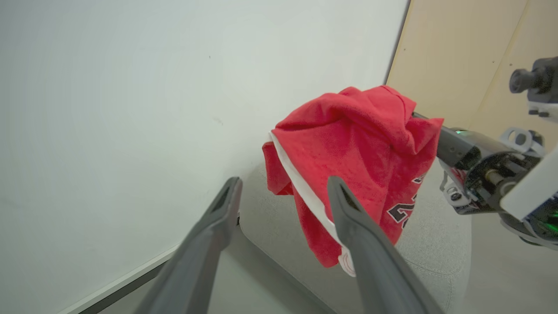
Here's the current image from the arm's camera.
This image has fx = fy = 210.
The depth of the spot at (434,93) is 45.9 inches.
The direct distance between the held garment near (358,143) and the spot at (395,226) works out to 3.2 inches.
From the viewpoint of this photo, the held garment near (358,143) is 7.1 inches away.
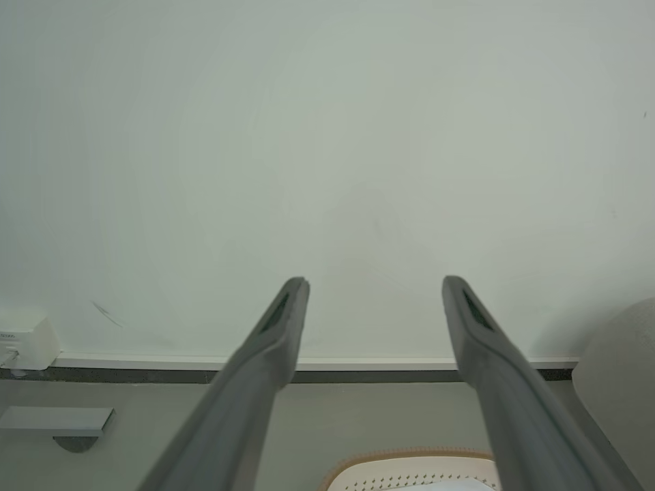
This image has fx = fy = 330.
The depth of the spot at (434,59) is 17.7 inches.
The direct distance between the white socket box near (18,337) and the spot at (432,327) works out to 29.4 inches.
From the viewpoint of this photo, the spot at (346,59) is 17.9 inches away.
